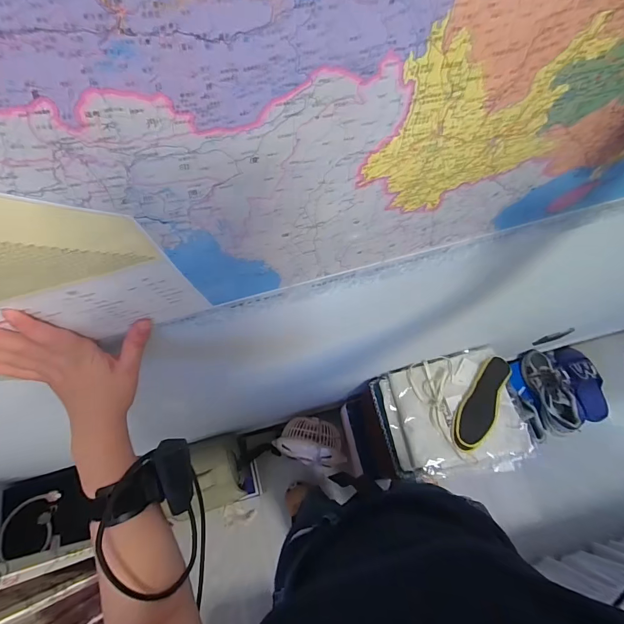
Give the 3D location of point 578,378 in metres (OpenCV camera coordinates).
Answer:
(0.993, 0.248, 1.378)

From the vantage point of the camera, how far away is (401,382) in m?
0.940

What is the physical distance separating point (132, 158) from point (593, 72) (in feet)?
0.830

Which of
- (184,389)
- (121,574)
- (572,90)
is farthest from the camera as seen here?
(184,389)

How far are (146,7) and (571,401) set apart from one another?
1538 mm

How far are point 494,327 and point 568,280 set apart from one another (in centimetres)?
31.0

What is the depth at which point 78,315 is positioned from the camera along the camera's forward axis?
0.299 metres

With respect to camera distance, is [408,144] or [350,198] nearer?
[408,144]

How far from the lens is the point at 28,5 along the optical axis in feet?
0.393

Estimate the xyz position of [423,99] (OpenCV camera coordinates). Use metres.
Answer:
(0.058, -0.111, 0.194)

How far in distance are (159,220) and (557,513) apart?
161.0 cm

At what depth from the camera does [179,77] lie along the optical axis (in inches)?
6.01

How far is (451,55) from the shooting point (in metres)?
0.175

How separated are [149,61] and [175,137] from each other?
37mm

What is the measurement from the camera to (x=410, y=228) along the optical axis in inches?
12.46

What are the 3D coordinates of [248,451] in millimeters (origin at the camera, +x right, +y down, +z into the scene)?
(-229, 498, 1321)

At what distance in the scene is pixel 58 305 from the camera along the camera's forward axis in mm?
285

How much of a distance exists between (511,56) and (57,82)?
20.5 centimetres

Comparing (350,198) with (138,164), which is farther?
(350,198)

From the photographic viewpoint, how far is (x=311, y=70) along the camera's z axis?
0.166 m

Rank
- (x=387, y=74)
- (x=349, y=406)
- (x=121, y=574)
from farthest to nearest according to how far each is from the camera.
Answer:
(x=349, y=406) → (x=121, y=574) → (x=387, y=74)

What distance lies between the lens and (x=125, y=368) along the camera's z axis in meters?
0.349
